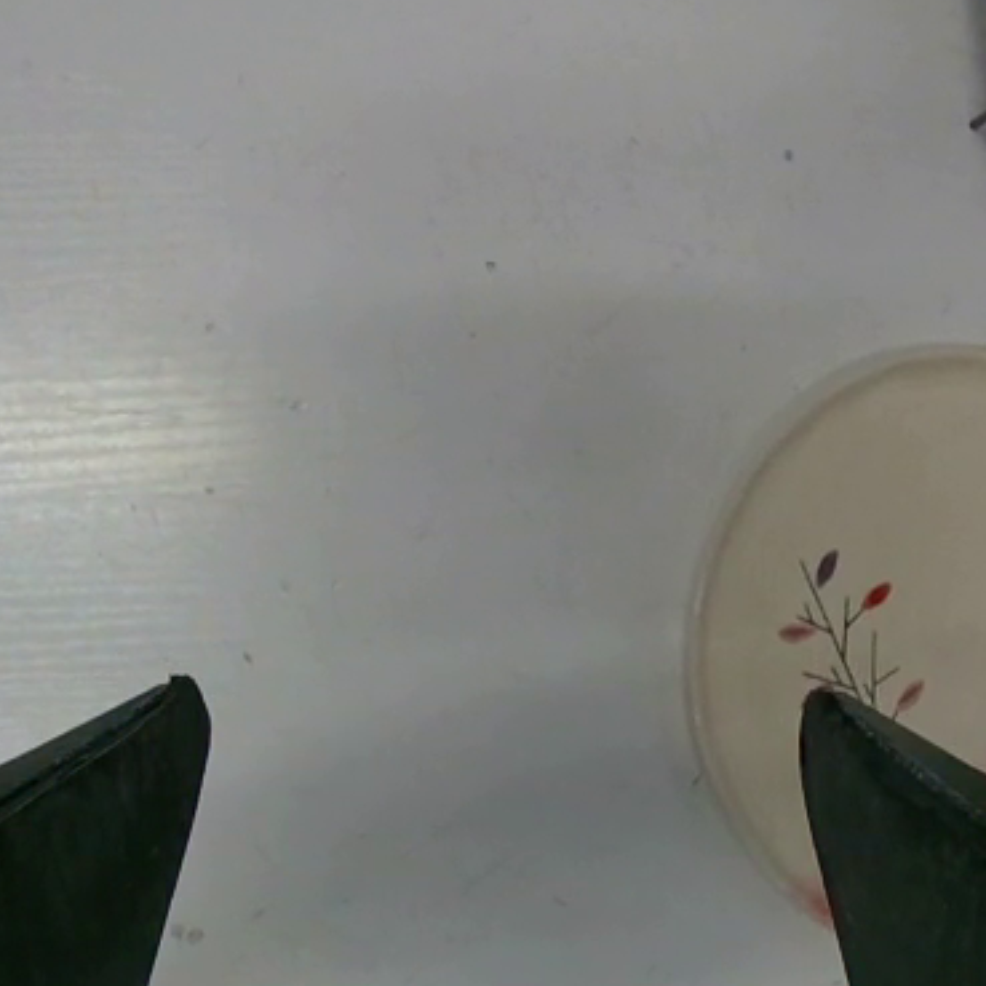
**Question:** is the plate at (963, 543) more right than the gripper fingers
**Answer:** Yes.

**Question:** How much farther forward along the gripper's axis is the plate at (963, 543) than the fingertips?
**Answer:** About 16.6 cm.

